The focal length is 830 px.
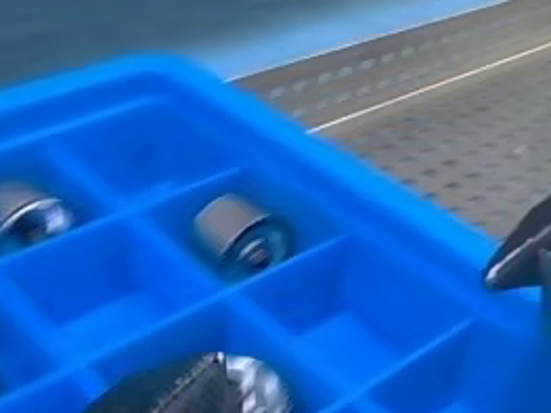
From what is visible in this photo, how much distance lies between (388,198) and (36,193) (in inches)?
4.99

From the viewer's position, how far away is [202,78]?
0.335m

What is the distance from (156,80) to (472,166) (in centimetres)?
15.9

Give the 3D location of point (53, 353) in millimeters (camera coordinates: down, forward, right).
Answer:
(41, 231, -61)

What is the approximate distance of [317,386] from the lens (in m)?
0.228

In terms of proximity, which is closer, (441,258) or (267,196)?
(441,258)

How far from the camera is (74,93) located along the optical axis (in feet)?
1.072

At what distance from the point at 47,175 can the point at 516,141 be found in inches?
9.35

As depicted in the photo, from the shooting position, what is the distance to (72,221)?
30.6 centimetres

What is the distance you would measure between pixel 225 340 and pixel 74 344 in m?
0.054

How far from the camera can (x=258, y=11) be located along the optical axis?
54.5 centimetres

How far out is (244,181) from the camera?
1.026ft

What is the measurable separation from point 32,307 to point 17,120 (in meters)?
0.081

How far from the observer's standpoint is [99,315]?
11.14 inches

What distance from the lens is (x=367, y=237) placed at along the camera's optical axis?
271 mm

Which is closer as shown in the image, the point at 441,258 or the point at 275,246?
the point at 441,258

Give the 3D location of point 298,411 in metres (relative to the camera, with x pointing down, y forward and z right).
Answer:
(0.059, 0.234, 0.007)

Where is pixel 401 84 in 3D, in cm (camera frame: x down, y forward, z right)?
(-6.6, 45.5, 7.0)

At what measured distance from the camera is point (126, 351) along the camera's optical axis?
0.233 m

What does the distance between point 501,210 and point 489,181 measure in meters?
0.026
